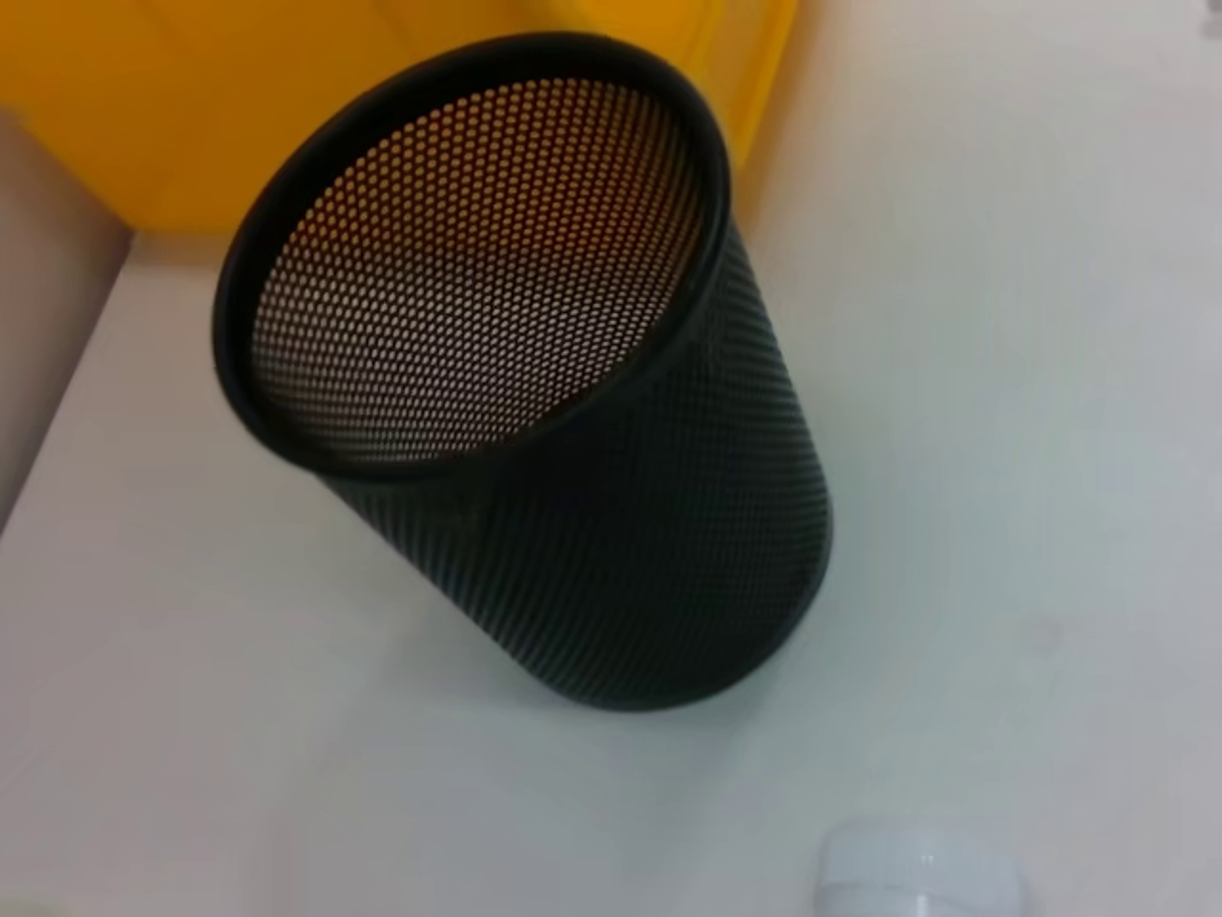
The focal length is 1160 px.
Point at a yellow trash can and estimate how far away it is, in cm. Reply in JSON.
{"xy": [210, 115], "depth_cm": 29.3}
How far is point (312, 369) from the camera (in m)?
0.205
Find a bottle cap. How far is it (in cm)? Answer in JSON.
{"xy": [917, 877], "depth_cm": 20.6}
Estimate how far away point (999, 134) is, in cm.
28.3
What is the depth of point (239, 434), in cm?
32.0
